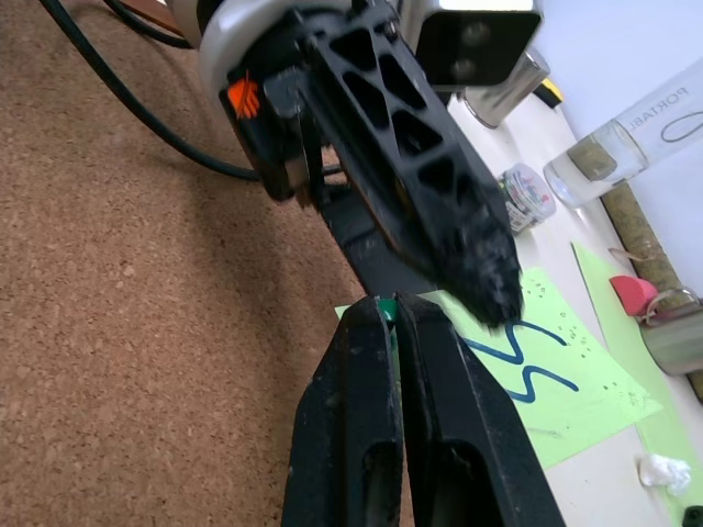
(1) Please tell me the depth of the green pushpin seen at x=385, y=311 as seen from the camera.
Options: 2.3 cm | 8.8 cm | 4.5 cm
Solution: 8.8 cm
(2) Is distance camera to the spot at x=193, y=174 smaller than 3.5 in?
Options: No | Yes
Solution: No
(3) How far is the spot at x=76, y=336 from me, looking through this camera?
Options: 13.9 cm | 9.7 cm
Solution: 13.9 cm
